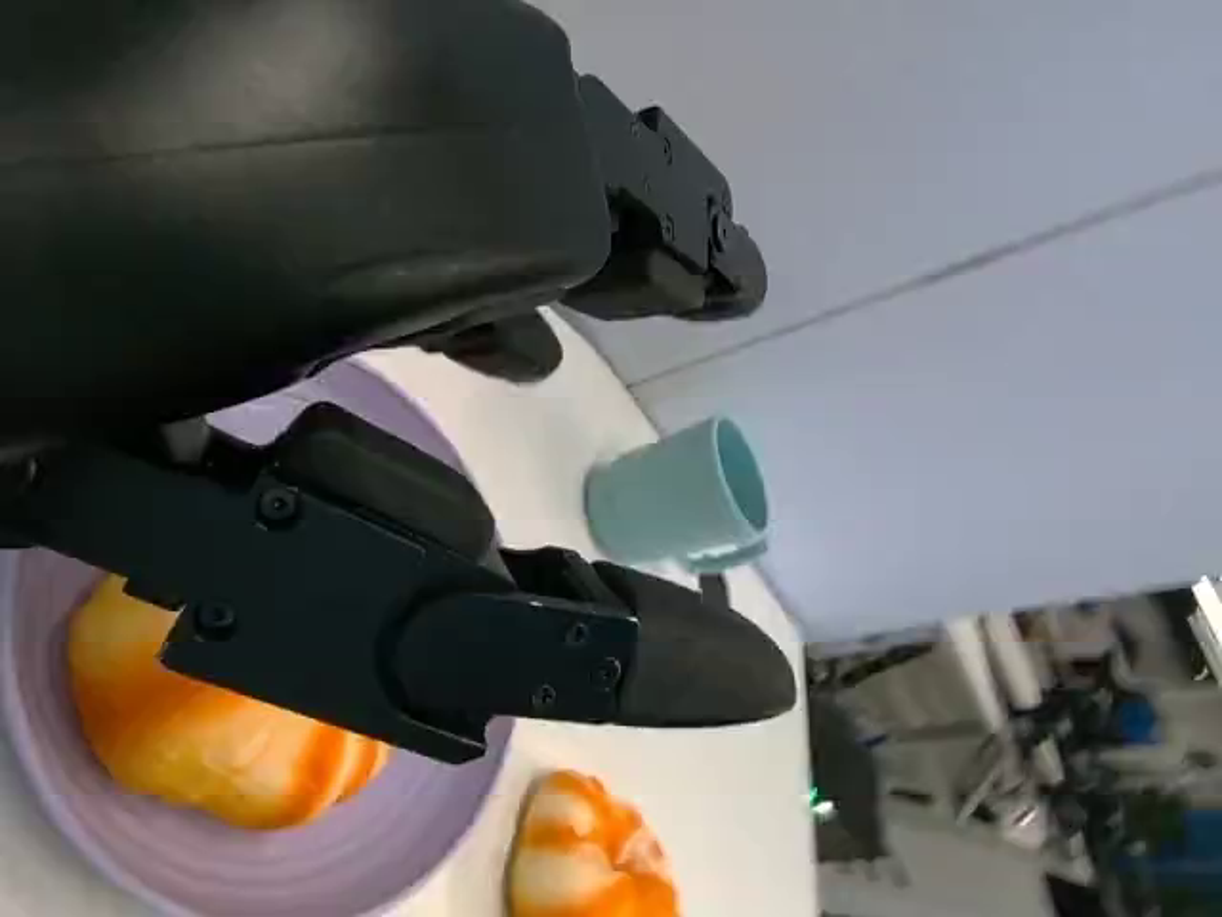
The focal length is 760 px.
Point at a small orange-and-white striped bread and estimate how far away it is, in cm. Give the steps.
Location: (180, 740)
Edge pixels: (68, 649), (323, 809)
Span in the image = sqrt((323 - 68)^2 + (809 - 649)^2) = 301 px
Actual span ≈ 8.1 cm
Distance from the camera = focal length * actual span / span in the image = 760 * 8.1 / 301 = 20.5 cm
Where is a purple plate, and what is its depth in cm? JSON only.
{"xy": [350, 864], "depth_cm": 24.5}
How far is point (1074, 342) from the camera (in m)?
0.457
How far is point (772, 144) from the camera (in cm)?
41.1
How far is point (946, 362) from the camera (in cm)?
48.7
